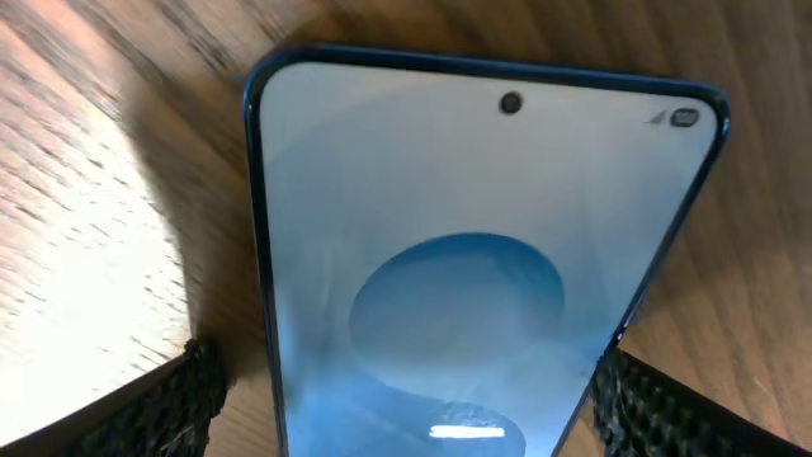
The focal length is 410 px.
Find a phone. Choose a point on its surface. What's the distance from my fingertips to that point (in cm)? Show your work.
Where the fingertips would meet: at (405, 375), depth: about 9.5 cm
Phone: at (475, 184), depth: about 7.5 cm
Ahead = object depth - fingertip depth = 7.5 - 9.5 = -2.0 cm
Right of the fingertips: about 1.3 cm
Down from the fingertips: about -4.2 cm
Total distance = sqrt(ahead^2 + right^2 + down^2) = sqrt((-2.0)^2 + 1.3^2 + (-4.2)^2) = 4.8 cm
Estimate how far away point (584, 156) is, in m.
0.074
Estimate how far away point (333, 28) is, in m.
0.062
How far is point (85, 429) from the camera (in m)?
0.061
